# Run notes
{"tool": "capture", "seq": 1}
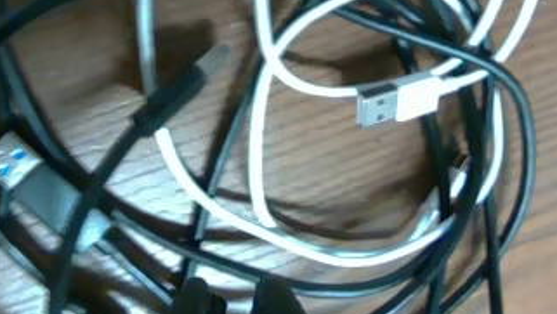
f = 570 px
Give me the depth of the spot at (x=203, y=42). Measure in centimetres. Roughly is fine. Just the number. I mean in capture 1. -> 17
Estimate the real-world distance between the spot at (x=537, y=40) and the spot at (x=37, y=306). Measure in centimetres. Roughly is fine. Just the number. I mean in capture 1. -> 20
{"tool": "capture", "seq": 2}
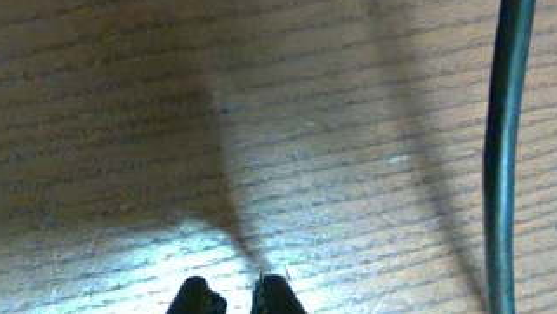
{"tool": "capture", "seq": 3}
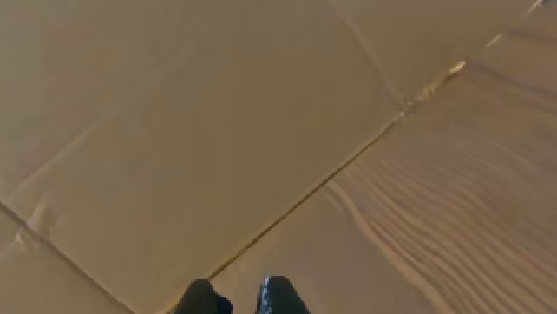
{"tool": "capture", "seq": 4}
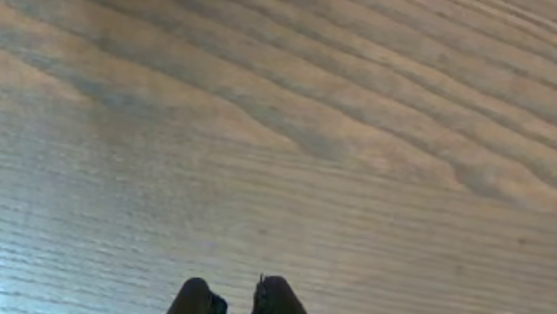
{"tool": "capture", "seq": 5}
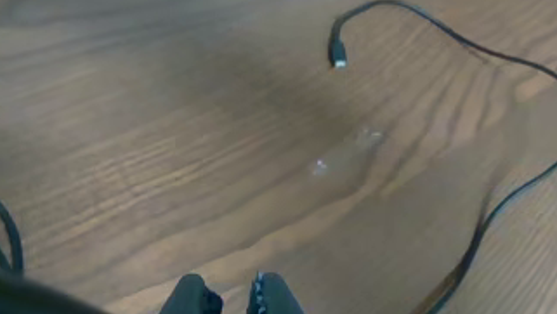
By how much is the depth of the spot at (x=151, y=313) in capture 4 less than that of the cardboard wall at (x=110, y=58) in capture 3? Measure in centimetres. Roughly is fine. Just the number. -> 29
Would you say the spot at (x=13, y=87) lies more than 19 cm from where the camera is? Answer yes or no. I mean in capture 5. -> Yes.
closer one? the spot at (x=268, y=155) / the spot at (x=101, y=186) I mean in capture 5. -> spot at (x=101, y=186)
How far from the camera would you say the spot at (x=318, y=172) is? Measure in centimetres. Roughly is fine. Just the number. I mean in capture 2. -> 12
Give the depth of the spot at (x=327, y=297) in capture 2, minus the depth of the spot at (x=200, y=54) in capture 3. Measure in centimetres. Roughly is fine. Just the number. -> -42
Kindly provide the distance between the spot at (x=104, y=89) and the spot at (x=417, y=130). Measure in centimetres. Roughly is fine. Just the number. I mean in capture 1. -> 11
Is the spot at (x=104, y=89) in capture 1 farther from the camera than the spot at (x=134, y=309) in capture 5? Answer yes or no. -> No.
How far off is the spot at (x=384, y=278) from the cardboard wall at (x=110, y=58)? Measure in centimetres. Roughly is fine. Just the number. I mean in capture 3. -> 32
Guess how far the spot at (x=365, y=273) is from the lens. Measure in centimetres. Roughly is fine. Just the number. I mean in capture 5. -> 40
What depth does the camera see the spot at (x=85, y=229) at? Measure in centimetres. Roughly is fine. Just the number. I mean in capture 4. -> 22
